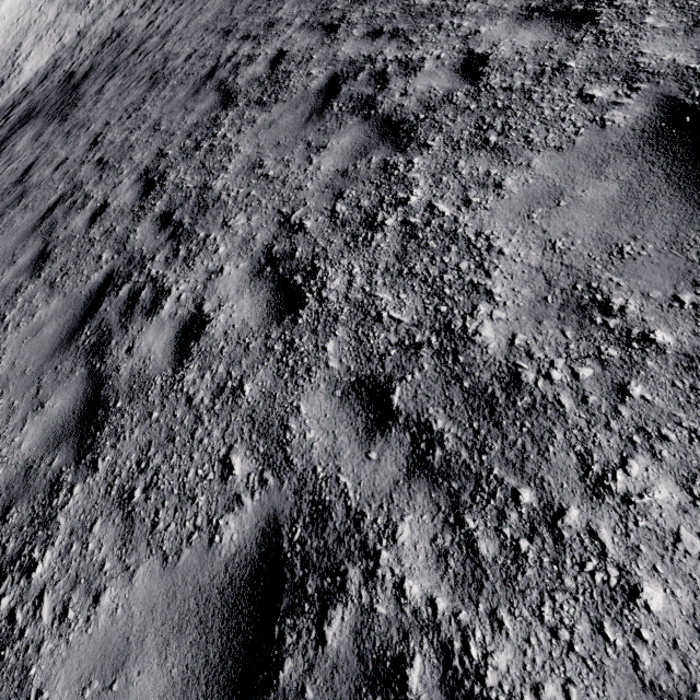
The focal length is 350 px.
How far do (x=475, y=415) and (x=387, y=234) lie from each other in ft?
5.65

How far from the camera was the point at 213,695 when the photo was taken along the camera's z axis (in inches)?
69.9

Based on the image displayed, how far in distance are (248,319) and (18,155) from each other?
12782 mm

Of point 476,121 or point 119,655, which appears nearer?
point 119,655

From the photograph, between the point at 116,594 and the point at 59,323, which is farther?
the point at 59,323

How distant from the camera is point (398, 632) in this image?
5.36 feet

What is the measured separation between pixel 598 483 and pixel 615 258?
138 centimetres

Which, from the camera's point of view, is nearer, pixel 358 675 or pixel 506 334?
pixel 358 675

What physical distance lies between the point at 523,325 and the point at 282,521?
188 cm

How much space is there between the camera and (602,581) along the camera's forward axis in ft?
4.85

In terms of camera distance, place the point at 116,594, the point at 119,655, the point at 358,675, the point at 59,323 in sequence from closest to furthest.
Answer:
1. the point at 358,675
2. the point at 119,655
3. the point at 116,594
4. the point at 59,323

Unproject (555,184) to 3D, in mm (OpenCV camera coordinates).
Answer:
(1531, -1237, 2613)

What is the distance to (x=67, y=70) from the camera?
14.6 meters

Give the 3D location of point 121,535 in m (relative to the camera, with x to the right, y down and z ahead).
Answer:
(-1.59, 1.30, 2.45)

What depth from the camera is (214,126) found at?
18.8 ft

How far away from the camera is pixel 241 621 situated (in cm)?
190

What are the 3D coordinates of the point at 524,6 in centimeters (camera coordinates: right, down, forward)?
(202, -398, 405)

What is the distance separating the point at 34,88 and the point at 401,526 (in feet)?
76.2

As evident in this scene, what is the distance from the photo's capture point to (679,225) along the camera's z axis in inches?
83.4

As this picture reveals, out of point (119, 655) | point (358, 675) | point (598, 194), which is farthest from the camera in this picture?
point (598, 194)

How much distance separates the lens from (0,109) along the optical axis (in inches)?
626

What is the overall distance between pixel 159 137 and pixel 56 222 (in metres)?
2.39

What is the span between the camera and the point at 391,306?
259 cm
